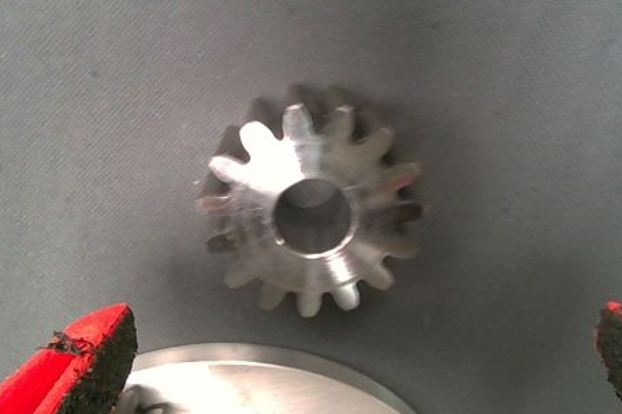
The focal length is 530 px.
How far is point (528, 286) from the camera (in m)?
0.127
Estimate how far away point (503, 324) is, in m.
0.131
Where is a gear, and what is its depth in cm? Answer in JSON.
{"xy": [312, 213], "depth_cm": 10.6}
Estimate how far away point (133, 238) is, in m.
0.116
